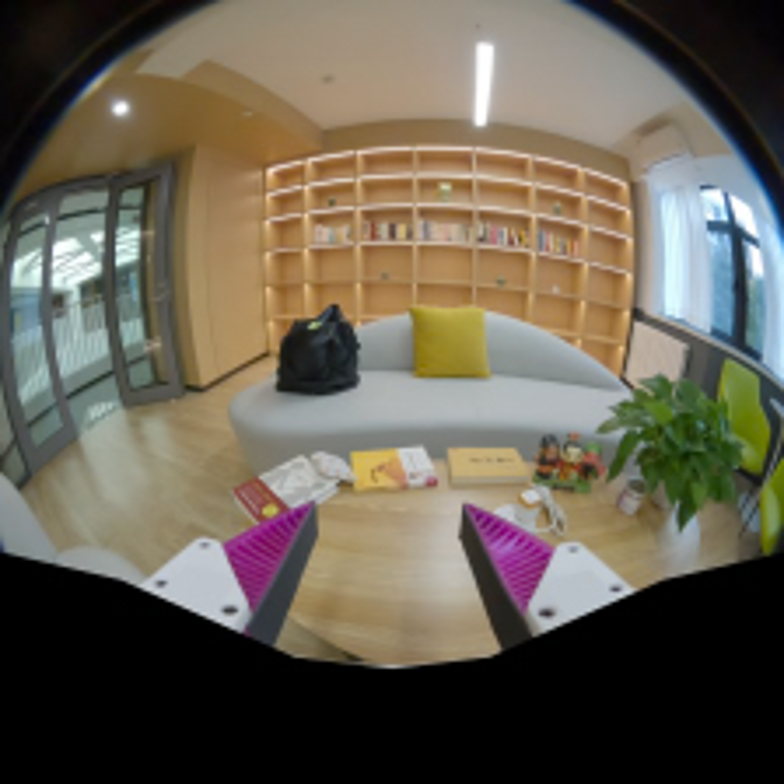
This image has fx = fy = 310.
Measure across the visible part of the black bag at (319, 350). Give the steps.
Real span ≈ 34.4 cm
Edges: (281, 350), (358, 350)
Span in pixels = 358 - 281 = 77 px
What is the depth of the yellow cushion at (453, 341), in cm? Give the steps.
Real span ≈ 36.4 cm
Edges: (414, 341), (484, 341)
Span in pixels = 484 - 414 = 70 px
Depth = focal length × real span / span in pixels = 310 × 36.4 / 70 = 161.2 cm
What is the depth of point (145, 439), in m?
1.51
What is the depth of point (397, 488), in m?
0.70
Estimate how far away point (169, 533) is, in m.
0.91
